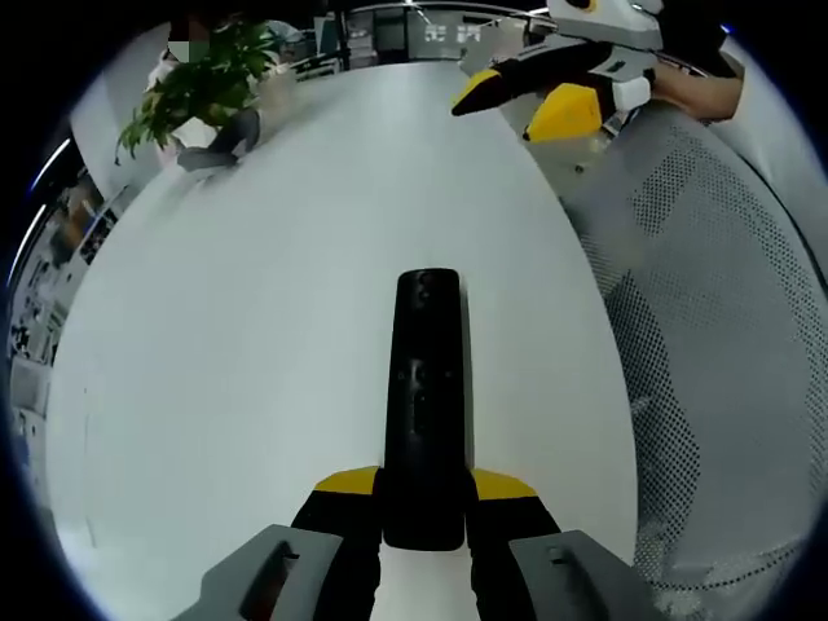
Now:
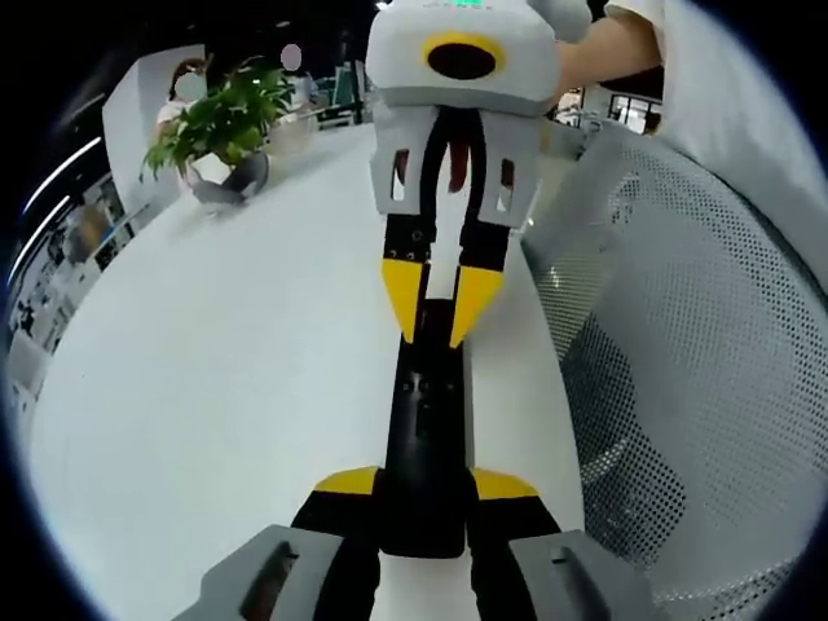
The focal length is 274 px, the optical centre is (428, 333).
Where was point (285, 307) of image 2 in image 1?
[310, 282]
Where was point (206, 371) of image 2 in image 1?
[229, 368]
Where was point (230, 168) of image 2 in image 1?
[217, 130]
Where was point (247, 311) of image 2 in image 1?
[265, 290]
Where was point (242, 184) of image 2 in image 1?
[231, 143]
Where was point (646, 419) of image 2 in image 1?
[668, 392]
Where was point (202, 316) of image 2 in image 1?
[210, 301]
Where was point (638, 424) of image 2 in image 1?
[661, 396]
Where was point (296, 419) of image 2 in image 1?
[353, 414]
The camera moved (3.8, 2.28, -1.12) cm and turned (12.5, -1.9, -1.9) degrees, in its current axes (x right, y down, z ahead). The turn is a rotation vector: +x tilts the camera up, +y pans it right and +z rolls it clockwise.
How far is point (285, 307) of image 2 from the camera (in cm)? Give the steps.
In image 1: (310, 282)
Lens distortion: too large to triangulate
Depth ≈ 20.1 cm
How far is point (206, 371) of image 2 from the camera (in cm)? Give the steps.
In image 1: (229, 368)
Lens distortion: too large to triangulate
Depth ≈ 15.9 cm
